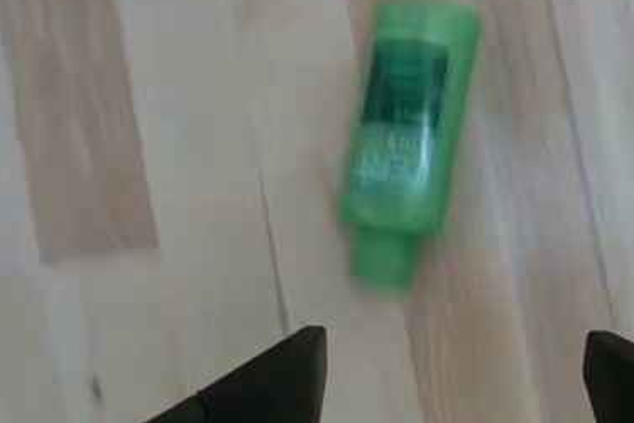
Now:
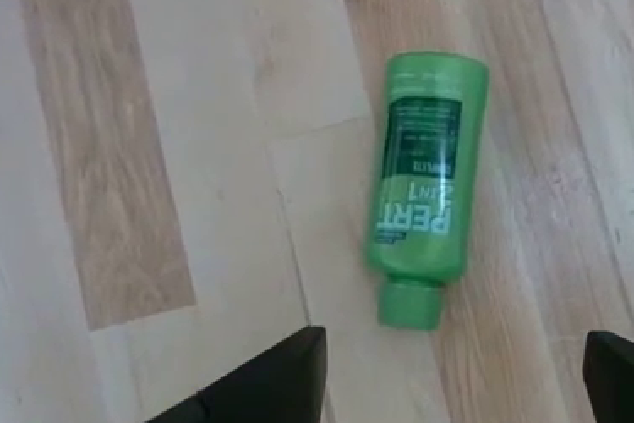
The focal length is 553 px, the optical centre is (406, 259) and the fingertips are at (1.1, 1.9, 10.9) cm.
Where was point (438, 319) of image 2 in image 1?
[411, 276]
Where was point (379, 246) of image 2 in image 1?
[354, 195]
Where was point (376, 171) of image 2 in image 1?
[356, 117]
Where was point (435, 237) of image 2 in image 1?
[413, 190]
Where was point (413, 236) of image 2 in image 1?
[390, 186]
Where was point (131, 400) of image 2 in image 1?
[83, 349]
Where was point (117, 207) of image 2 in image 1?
[77, 137]
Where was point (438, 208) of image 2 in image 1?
[418, 161]
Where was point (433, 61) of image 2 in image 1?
[425, 4]
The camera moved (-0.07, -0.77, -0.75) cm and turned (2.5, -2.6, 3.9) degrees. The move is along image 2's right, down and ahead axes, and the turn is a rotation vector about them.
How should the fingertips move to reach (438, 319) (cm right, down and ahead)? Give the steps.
Match in image 1: (411, 276)
Lens distortion: small
Without the rotation = (411, 276) rotated by (-2.5, 2.6, -3.9) degrees = (438, 299)
Parallax in y = 299 - 319 = -20 px
Pixels from centre = 299 - 259 = 40 px
Depth = (focal length * move down - pixels from centre * move ahead) / parallax = (553 * (-0.77) - 40 * (-0.75)) / (-20) = (-425.81 - (-30)) / (-20) = -395.81 / (-20) = 19.8 cm
Right of the camera = (x - centre x) * depth / focal length = (438 - 406) * 19.8 / 553 = 1.1 cm
Down from the camera = (y - centre y) * depth / focal length = (319 - 259) * 19.8 / 553 = 2.1 cm
Offset = (right, down, depth) - fingertips = (1.1, 2.1, 19.8) - (1.1, 1.9, 10.9) = (0.0, 0.2, 8.9) cm
Would the fingertips close on that exact spot? no
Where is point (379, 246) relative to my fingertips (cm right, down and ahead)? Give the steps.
Match in image 1: (354, 195)
Lens distortion: small
Without the rotation = (354, 195) rotated by (-2.5, 2.6, -3.9) degrees = (376, 222)
Parallax in y = 222 - 246 = -24 px
Pixels from centre = 222 - 259 = -37 px
Depth = (focal length * move down - pixels from centre * move ahead) / parallax = (553 * (-0.77) - (-37) * (-0.75)) / (-24) = (-425.81 - 27.75) / (-24) = -453.56 / (-24) = 18.9 cm
Right of the camera = (x - centre x) * depth / focal length = (379 - 406) * 18.9 / 553 = -0.9 cm
Down from the camera = (y - centre y) * depth / focal length = (246 - 259) * 18.9 / 553 = -0.4 cm
Offset = (right, down, depth) - fingertips = (-0.9, -0.4, 18.9) - (1.1, 1.9, 10.9) = (-2.0, -2.3, 8.0) cm
Would the fingertips close on that exact spot? no
